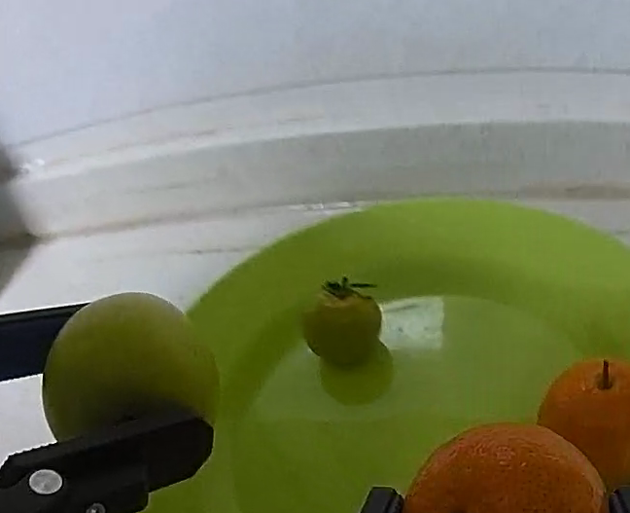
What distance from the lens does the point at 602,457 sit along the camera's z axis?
0.148 metres

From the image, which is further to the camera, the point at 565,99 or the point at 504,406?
the point at 565,99

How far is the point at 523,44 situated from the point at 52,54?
0.822ft

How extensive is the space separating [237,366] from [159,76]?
16.4 centimetres

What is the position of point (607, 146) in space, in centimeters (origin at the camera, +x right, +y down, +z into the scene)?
(13.5, -5.6, 25.9)

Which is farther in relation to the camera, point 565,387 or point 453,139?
point 453,139

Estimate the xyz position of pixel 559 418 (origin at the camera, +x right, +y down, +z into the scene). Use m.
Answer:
(0.070, 0.047, 0.159)

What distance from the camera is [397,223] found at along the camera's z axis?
0.264 metres

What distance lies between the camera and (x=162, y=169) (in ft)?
1.071

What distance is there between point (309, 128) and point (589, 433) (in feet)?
0.664

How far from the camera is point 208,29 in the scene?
28.2 centimetres

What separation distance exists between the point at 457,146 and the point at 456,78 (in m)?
0.033

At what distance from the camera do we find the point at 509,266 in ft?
0.777

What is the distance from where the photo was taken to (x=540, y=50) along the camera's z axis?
0.830ft

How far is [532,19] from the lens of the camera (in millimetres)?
244

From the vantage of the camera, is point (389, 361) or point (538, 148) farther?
point (538, 148)

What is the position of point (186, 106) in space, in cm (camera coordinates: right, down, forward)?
(-7.3, -8.0, 31.5)

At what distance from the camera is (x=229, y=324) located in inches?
9.70

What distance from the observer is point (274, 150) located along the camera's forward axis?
305 mm

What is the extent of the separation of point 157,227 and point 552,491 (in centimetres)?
29.5

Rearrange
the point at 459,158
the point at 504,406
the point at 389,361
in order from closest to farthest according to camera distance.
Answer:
the point at 504,406 < the point at 389,361 < the point at 459,158

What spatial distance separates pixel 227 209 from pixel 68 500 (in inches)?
9.61

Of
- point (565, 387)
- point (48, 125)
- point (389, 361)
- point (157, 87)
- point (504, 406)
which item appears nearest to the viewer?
point (565, 387)
